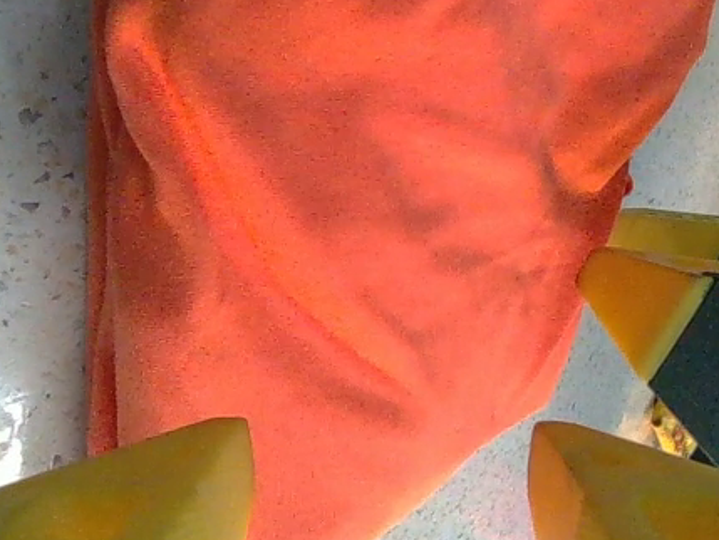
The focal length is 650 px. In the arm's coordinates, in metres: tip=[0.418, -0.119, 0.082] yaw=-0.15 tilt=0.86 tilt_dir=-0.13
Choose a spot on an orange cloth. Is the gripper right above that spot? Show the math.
Orange cloth: at (393, 41)
Where the gripper would land: (206, 332)
Gap right in the picture ≈ 0.049 m
Gap up in the picture ≈ 0.045 m
Picture right, in the arm's axes = (cos(yaw), sin(yaw)) = (cos(-0.15), sin(-0.15)) = (0.989, -0.149)
Picture up, in the arm's axes = (-sin(yaw), cos(yaw)) = (0.149, 0.989)
Move = gap right * picture right + gap up * picture up = 0.049 * (0.989, -0.149) + 0.045 * (0.149, 0.989) = (0.055, 0.037) m
Target = tip + move = (0.418, -0.119) + (0.055, 0.037) = (0.473, -0.082) m
Distance to move = sqrt(0.055^2 + 0.037^2) = 0.066 m
Lined up (within 0.02 m)? 0.066 >= 0.02, so no
